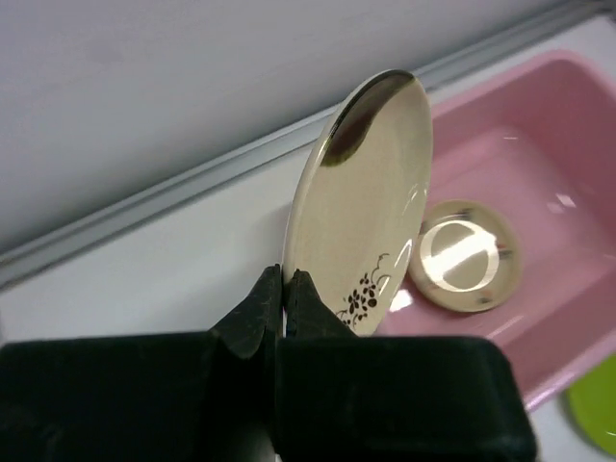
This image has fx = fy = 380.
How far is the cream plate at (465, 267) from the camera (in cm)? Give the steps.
Physical span ≈ 15.0 cm
Opposite edges: (452, 309), (484, 206)
Apparent span = √((484 − 452)² + (309 − 206)²) = 108 px
Depth = focal length × physical span ÷ apparent span = 380 × 15.0 ÷ 108 = 52.8 cm
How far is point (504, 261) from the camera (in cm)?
50.1
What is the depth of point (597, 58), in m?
0.663
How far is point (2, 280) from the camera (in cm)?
48.7
